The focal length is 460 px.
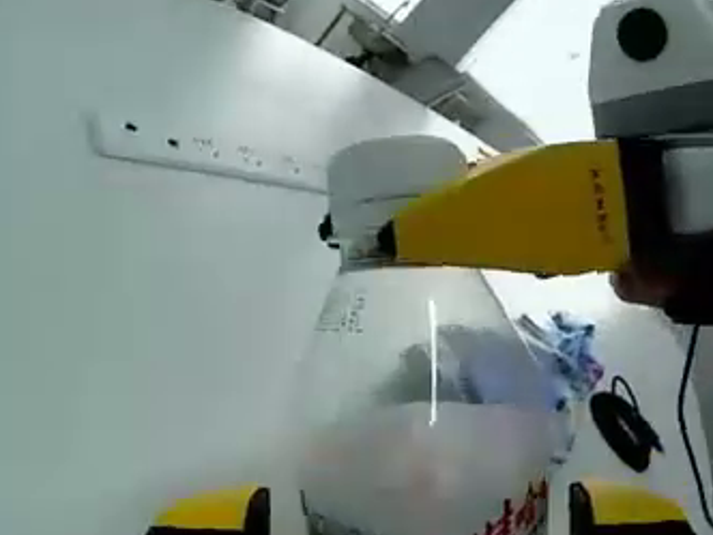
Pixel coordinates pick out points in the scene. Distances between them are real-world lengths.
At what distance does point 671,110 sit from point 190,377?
0.705 feet

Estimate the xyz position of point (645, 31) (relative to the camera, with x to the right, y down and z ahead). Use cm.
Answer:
(10.5, -9.2, 12.8)

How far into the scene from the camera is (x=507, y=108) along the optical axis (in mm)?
2526

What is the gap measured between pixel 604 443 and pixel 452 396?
386mm

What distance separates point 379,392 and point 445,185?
4.2cm

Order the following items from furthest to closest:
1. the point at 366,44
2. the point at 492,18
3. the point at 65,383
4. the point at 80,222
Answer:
the point at 366,44 > the point at 492,18 > the point at 80,222 > the point at 65,383

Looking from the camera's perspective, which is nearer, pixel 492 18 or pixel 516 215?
pixel 516 215

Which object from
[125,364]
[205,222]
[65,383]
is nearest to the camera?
[65,383]

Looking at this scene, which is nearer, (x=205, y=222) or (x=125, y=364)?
(x=125, y=364)

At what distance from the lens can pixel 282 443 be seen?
17.9 centimetres

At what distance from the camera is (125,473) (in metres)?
0.13

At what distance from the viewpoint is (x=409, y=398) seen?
0.282 ft

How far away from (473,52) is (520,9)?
445 millimetres

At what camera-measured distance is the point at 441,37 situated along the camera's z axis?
2.74 meters

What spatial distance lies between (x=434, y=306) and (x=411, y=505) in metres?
0.04

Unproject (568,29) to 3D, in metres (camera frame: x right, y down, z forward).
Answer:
(1.236, -1.490, 2.278)

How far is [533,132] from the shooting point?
2.41 m

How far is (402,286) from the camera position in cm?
9.3

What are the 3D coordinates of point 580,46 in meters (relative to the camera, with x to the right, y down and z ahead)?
(1.287, -1.351, 2.233)

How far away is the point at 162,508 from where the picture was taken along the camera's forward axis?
4.99 inches

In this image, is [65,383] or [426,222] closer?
[426,222]

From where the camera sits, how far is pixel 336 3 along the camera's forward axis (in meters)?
3.00

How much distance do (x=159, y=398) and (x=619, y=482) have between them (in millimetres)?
383
